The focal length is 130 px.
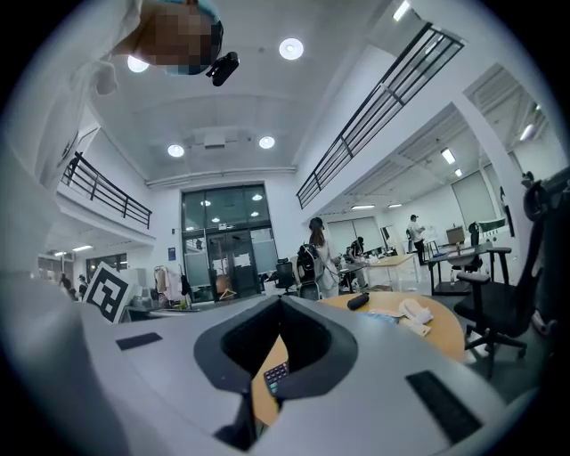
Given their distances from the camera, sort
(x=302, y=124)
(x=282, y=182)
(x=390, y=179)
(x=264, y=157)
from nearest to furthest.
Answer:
(x=390, y=179) → (x=302, y=124) → (x=264, y=157) → (x=282, y=182)

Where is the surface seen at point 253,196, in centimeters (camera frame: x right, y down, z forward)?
(-109.5, -136.3, 513.1)

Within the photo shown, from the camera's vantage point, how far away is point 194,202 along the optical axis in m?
4.49

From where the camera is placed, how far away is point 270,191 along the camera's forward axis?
16.618 ft

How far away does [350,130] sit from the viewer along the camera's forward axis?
94.23 inches

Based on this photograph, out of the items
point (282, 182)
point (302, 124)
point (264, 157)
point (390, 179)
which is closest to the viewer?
point (390, 179)

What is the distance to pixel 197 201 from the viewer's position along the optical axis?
453.6cm

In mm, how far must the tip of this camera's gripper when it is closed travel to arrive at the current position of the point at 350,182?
3131

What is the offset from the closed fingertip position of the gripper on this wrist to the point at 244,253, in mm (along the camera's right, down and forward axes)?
(-1289, 737, 4507)

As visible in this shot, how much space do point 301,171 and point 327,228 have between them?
95.65 inches

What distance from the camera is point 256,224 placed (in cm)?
491.2

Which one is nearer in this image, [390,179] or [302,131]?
[390,179]

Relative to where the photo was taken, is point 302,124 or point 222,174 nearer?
point 302,124

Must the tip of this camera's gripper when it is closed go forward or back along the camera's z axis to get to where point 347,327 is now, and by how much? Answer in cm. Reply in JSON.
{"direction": "back", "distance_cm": 4.9}

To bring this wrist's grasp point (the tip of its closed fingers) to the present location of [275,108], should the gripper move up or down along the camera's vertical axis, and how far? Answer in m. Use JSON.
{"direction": "up", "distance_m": 3.315}

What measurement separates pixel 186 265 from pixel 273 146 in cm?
506.8

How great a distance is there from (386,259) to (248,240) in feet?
14.13

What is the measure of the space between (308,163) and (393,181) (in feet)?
8.88

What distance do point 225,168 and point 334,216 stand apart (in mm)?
4674

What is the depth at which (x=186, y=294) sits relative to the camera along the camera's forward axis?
3.42 m

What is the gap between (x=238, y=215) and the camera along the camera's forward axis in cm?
483.7

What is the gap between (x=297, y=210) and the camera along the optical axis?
16.973ft

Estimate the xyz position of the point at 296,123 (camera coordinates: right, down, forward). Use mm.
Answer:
(444, -3210, 3362)

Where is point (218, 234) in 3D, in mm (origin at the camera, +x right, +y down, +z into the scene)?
(-2221, 130, 4520)

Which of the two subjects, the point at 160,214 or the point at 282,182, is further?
the point at 282,182

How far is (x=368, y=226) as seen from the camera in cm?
509.3

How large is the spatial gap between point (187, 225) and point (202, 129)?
3193 millimetres
